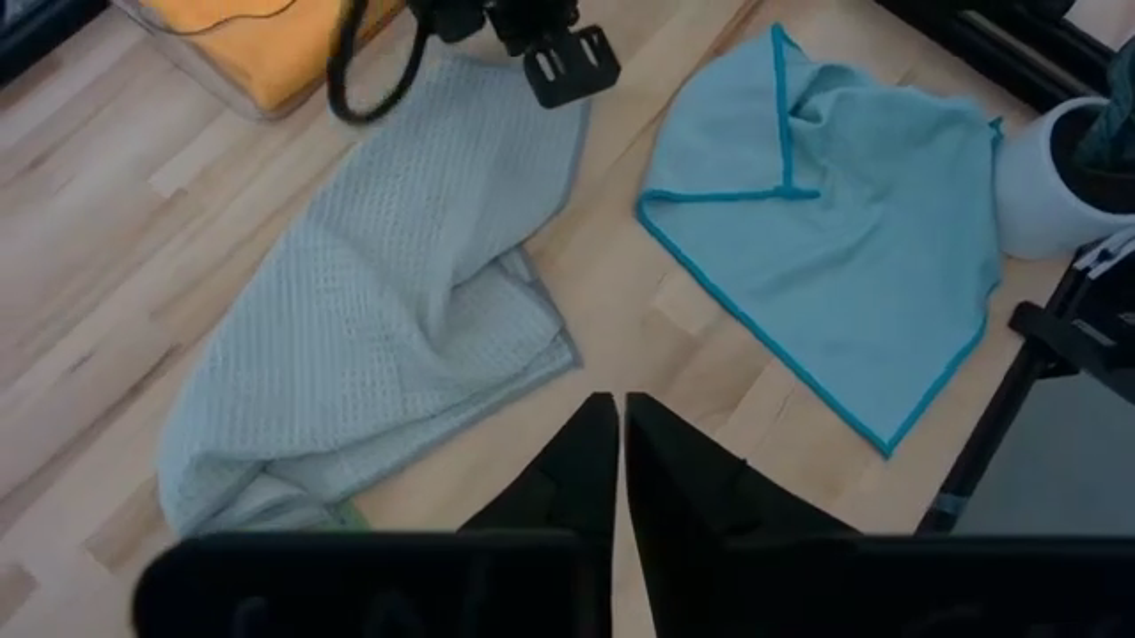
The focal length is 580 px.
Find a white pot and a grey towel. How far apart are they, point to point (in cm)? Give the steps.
White pot: pixel (1064, 178), depth ≈ 40.3 cm
Grey towel: pixel (392, 319), depth ≈ 39.1 cm
Difference in the image plane ≈ 48.3 cm
Depth difference = 40.3 − 39.1 = 1.2 cm
Total distance = √(difference in the image plane² + depth difference²) = √(48.3² + 1.2²) = 48.3 cm
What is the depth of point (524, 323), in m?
0.412
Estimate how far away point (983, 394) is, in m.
0.429
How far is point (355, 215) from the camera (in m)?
0.417
